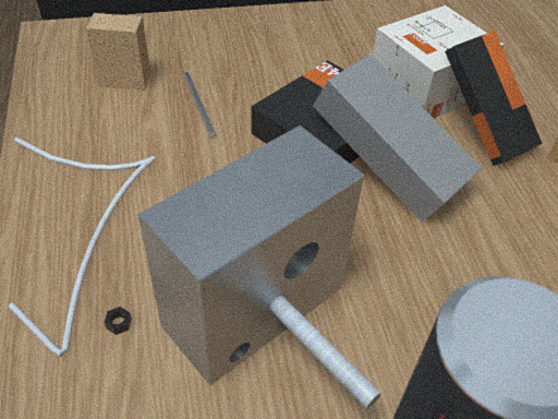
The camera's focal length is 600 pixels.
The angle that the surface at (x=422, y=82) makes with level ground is 90 degrees.
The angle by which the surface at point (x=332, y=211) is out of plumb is 0 degrees.
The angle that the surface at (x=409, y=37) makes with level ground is 0 degrees.
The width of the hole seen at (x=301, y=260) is 2.3 cm.
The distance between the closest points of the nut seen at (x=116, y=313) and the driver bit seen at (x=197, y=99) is 15.5 cm.
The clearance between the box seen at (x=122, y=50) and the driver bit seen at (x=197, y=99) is 2.7 cm.
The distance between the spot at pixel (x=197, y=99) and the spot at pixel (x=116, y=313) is 19.6 cm.
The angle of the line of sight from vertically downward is 42 degrees.
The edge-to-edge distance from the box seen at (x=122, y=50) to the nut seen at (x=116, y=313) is 20.7 cm.
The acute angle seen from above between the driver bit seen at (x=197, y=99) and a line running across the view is 70 degrees.
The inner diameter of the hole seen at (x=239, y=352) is 1.4 cm.
